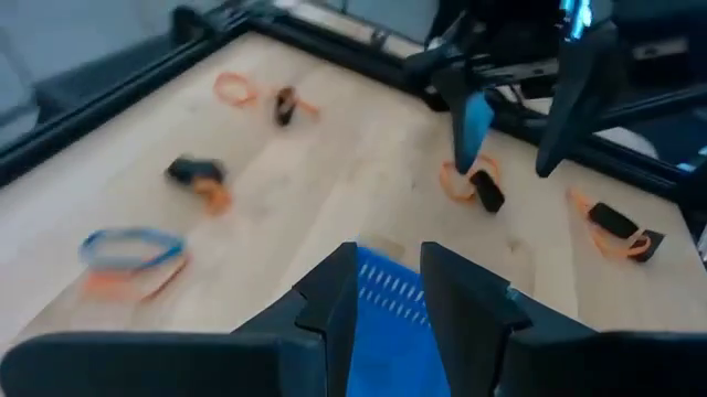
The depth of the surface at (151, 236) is 30.9 centimeters.
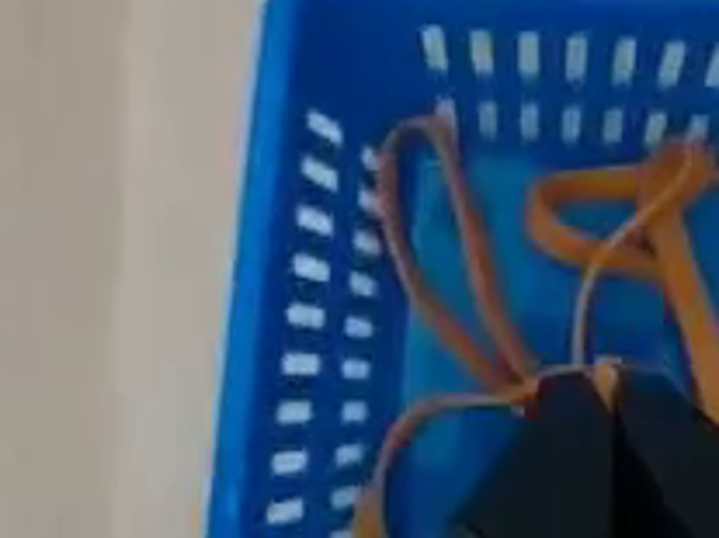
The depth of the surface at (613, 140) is 18.8 centimeters.
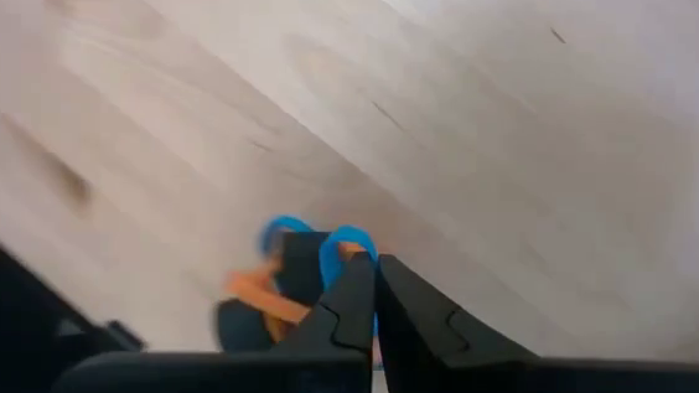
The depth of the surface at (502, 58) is 11.2 centimeters.
